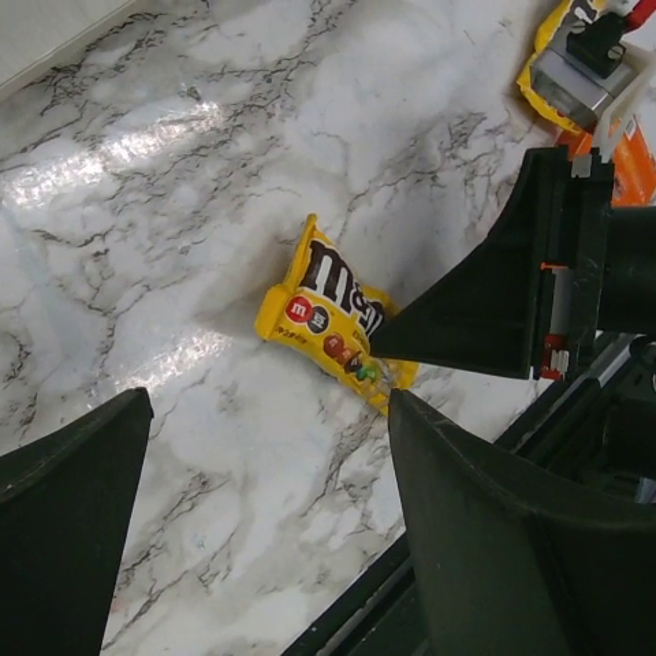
Q: how much do we shift the wrist sideways to center the fingers on the yellow packet at x=320, y=313
Answer in millimetres. Format: JSON Positive means right.
A: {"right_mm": 21}
Q: How far should the end effector advance along its axis to be level with the orange pack at x=636, y=183? Answer in millimetres. Format: JSON
A: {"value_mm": 281}
Q: To grab the orange pack at x=636, y=183, do I steer left or right? Format: JSON
A: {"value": "right"}
